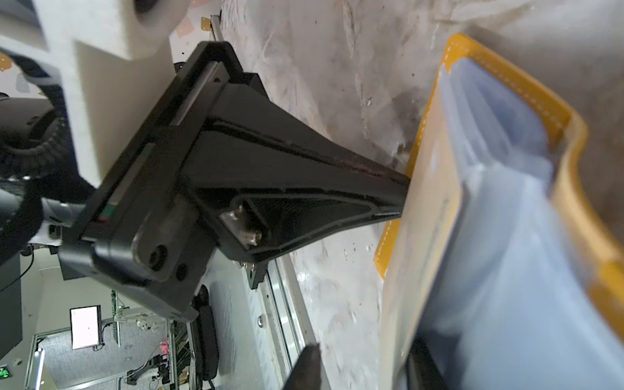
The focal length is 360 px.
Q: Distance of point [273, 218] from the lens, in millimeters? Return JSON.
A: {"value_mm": 162}
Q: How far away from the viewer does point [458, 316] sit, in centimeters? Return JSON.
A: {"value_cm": 8.7}
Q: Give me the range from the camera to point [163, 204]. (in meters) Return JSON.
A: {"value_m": 0.126}
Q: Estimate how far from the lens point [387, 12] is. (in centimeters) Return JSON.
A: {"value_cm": 15.0}
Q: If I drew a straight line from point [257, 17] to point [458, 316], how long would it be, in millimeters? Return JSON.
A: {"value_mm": 326}
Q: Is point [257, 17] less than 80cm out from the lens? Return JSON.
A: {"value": true}
